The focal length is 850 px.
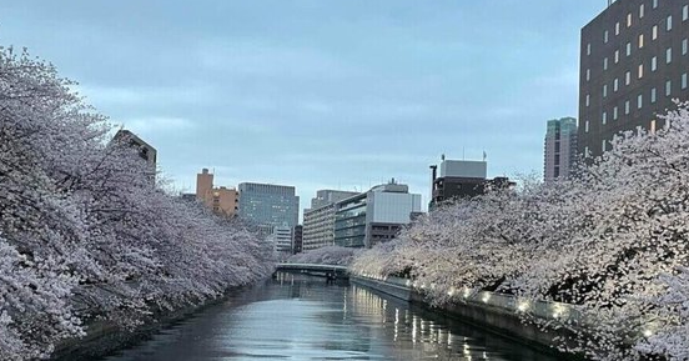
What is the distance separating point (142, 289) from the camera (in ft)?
115

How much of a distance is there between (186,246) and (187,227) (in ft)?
21.2

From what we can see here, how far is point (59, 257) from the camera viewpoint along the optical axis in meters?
17.7

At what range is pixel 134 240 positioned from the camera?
31321 millimetres

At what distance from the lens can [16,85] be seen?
780 inches

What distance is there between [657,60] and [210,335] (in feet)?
158

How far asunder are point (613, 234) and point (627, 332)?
106 inches

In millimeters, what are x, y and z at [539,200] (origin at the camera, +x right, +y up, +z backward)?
(9828, -1020, -43195)

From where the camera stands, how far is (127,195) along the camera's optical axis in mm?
29557

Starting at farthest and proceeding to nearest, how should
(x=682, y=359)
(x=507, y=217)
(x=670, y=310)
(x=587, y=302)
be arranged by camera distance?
(x=507, y=217), (x=587, y=302), (x=670, y=310), (x=682, y=359)

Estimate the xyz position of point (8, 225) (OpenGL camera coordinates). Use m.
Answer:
(-7.87, -1.05, -19.42)

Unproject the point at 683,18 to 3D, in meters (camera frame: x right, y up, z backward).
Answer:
(26.33, 12.60, -67.73)

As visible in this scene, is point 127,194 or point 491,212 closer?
point 127,194

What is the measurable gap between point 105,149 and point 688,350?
2225cm

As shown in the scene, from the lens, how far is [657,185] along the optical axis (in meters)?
20.6

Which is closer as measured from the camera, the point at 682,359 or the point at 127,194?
the point at 682,359

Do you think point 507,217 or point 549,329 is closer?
point 549,329

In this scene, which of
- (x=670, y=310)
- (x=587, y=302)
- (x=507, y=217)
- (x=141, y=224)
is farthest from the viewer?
(x=507, y=217)

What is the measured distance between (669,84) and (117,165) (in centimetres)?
5300

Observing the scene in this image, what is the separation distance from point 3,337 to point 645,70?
69880 mm

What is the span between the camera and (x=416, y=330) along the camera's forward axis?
47.9 m

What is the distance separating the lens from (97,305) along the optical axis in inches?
1141

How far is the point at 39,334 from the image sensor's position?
16.6 metres
